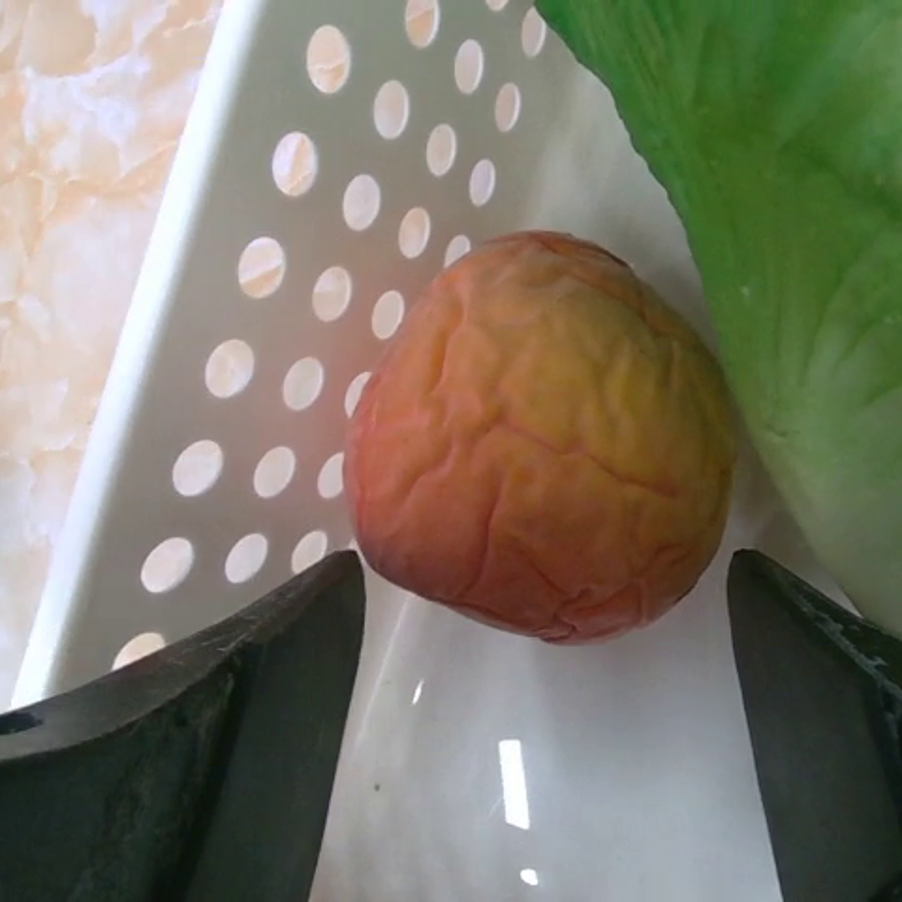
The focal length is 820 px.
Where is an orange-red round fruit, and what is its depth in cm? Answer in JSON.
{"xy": [542, 423], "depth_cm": 11.3}
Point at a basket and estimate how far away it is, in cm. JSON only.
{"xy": [404, 130], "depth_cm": 12.9}
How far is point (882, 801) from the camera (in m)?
0.079
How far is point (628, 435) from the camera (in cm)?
11.5
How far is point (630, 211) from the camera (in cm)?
16.6
